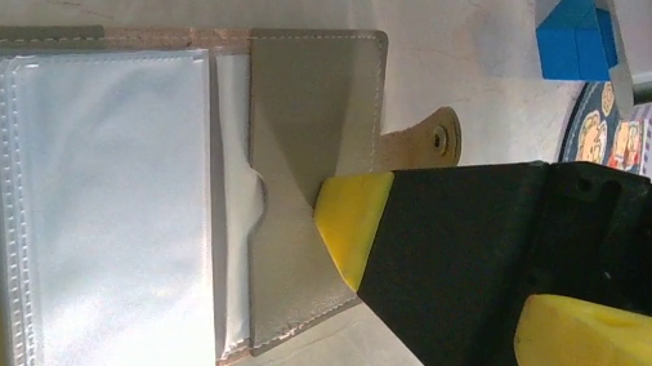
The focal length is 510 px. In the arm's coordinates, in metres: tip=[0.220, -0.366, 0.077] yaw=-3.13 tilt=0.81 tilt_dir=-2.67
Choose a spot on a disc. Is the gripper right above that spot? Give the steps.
Disc: pixel (610, 129)
Spot straight below the gripper: (163, 270)
Offset right in the image ≈ 0.374 m
Offset up in the image ≈ 0.002 m
Image right, in the arm's axes = (cos(yaw), sin(yaw)) = (cos(-3.13), sin(-3.13)) = (-1.000, -0.012)
Image up, in the arm's axes = (-sin(yaw), cos(yaw)) = (0.012, -1.000)
Move = offset right · image right + offset up · image up = 0.374 · (-1.000, -0.012) + 0.002 · (0.012, -1.000) = (-0.374, -0.006) m
Target = tip + move = (0.220, -0.366) + (-0.374, -0.006) = (-0.154, -0.372) m
Distance to move = √((-0.374)² + (-0.006)²) = 0.374 m
Lined up (within 0.02 m)? 0.374 ≥ 0.02, so no
